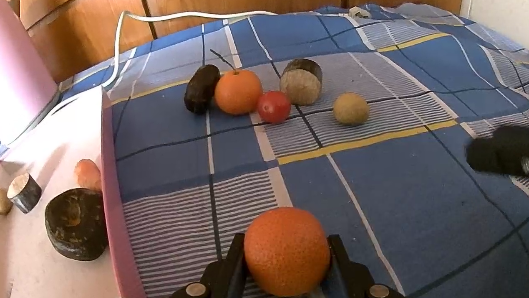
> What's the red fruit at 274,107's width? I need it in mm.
25 mm
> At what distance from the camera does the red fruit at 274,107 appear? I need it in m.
0.184 m
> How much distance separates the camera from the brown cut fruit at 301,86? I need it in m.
0.198 m
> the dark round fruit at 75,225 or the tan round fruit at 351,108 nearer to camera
the dark round fruit
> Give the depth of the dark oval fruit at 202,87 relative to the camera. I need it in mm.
194 mm
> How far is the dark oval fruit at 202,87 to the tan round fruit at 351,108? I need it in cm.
11.9 cm
